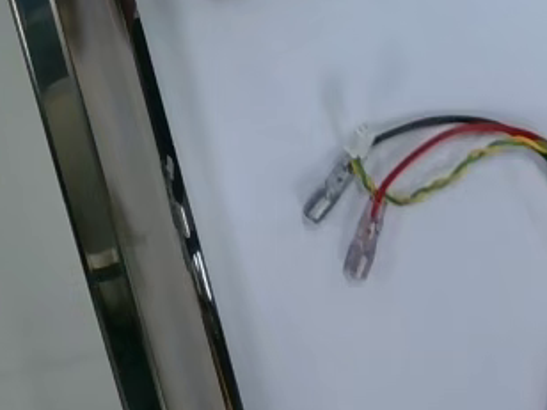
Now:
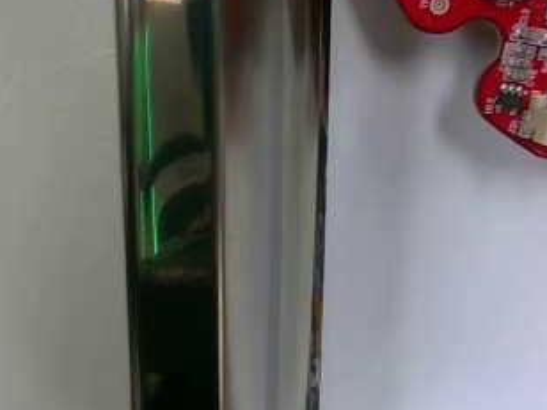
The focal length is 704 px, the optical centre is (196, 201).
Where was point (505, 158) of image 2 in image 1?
out of view
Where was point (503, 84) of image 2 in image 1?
out of view
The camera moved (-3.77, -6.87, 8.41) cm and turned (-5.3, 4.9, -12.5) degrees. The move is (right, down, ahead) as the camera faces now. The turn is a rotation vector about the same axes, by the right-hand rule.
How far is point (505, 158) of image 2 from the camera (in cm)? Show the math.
In image 1: out of view, so can't triangulate
Depth by eye ≈ 9.8 cm
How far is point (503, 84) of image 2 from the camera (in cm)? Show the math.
In image 1: out of view, so can't triangulate
Depth by eye ≈ 8.8 cm
